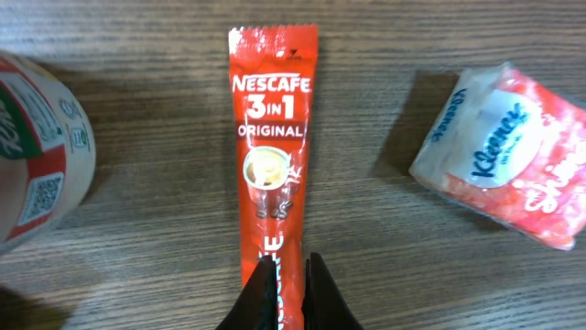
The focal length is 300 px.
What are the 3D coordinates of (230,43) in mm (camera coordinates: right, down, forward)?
(-23, -45, 109)

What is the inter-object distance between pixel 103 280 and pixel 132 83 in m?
0.081

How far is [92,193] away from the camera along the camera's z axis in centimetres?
11.7

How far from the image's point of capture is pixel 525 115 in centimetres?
10.6

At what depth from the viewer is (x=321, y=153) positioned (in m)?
0.131

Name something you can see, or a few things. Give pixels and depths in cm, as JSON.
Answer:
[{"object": "coffee sachet", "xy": [273, 137], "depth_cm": 11.0}]

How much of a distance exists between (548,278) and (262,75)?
0.187 metres

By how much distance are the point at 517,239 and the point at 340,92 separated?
0.406ft

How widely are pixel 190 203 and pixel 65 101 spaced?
0.056 meters

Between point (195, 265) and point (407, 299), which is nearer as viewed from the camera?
point (195, 265)

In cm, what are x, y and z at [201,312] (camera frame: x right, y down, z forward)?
(-4.1, 6.5, 13.1)

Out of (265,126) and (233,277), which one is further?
(233,277)

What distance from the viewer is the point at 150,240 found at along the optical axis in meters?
0.123

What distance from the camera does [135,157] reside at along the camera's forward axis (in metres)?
0.118

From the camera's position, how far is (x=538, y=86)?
0.108 metres

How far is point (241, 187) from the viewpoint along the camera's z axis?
0.115m

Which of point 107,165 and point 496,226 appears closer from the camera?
point 107,165

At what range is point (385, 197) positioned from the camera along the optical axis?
0.456 feet
